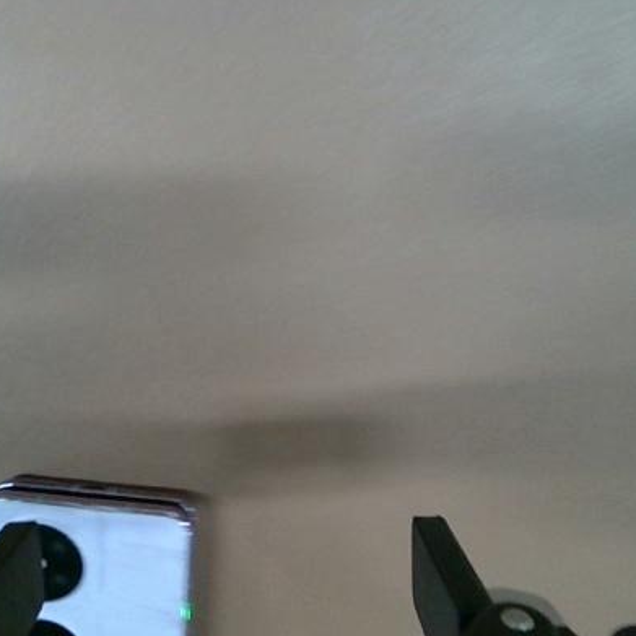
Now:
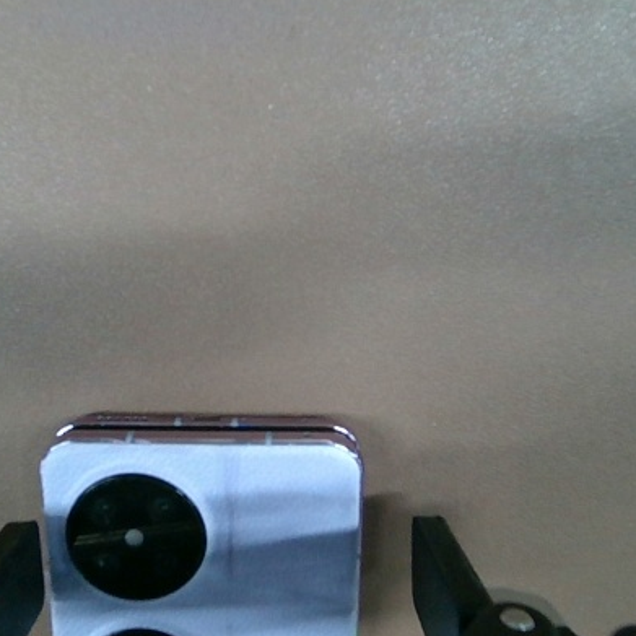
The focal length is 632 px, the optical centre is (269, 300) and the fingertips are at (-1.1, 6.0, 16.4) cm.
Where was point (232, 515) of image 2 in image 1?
[102, 555]
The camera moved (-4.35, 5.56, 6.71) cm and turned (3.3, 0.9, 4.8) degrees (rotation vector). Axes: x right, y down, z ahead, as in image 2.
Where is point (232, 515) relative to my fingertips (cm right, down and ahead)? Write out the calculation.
Match in image 1: (102, 555)
Lens distortion: small
Without the rotation = (102, 555) rotated by (-3.3, -0.9, -4.8) degrees = (111, 614)
Disparity in x = 111 - 232 = -121 px
Pixels from centre = 111 - 269 = -158 px
Depth = (focal length * move right - pixels from centre * move ahead) / disparity = (632 * (-4.35) - (-158) * 6.71) / (-121) = (-2749.2 - (-1060.18)) / (-121) = -1689.02 / (-121) = 14.0 cm
Right of the camera = (x - centre x) * depth / focal length = (232 - 269) * 14.0 / 632 = -0.8 cm
Down from the camera = (y - centre y) * depth / focal length = (515 - 300) * 14.0 / 632 = 4.8 cm
Offset = (right, down, depth) - fingertips = (-0.8, 4.8, 14.0) - (-1.1, 6.0, 16.4) = (0.3, -1.2, -2.4) cm
Between the fingers? maybe
